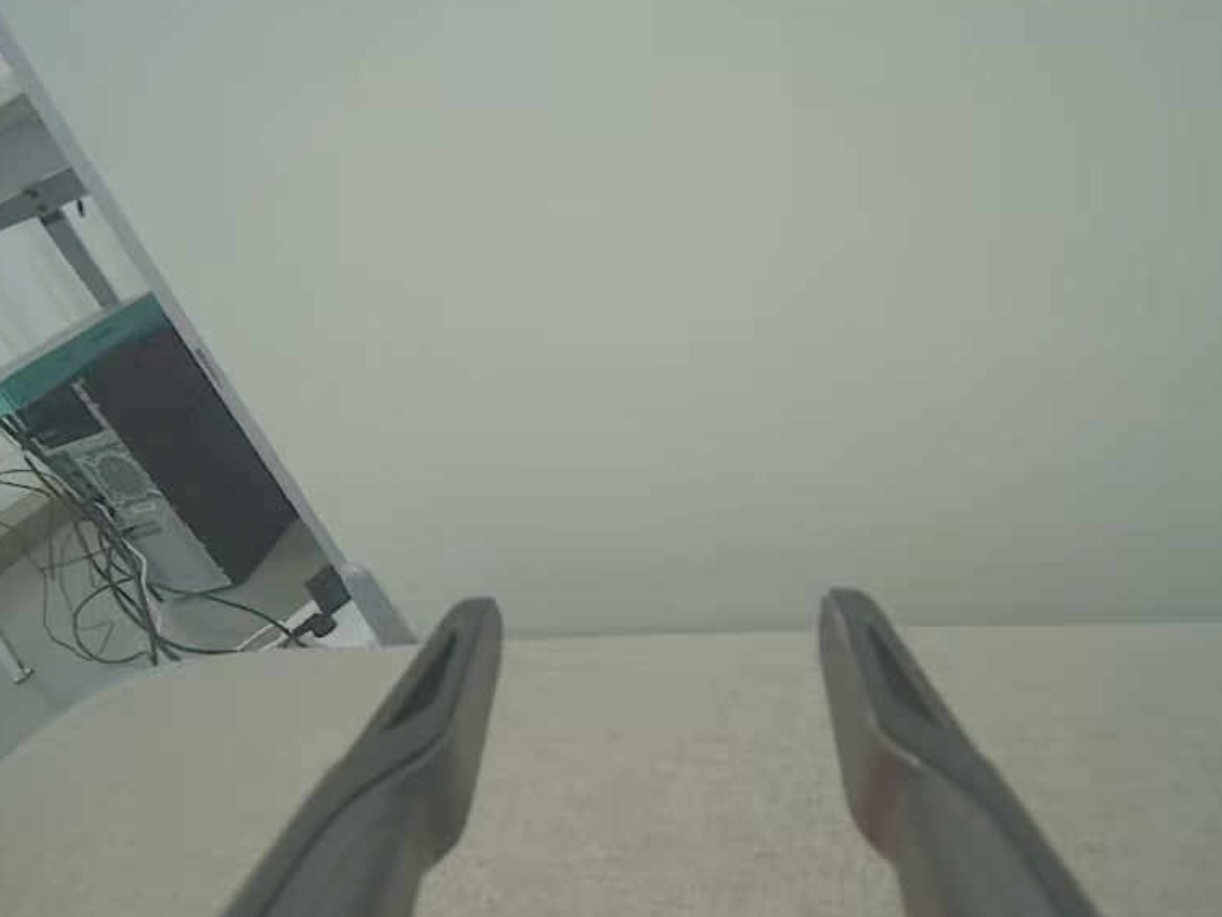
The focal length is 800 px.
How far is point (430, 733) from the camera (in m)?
0.081
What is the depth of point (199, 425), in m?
1.388
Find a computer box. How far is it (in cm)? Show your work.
Location: (138, 430)
Edge pixels: (89, 363), (236, 583)
Apparent span = sqrt((236 - 89)**2 + (583 - 363)**2) = 265 px
Actual span ~ 44.3 cm
Depth = focal length * actual span / apparent span = 800 * 44.3 / 265 = 133.7 cm
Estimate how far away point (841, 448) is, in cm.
59.5
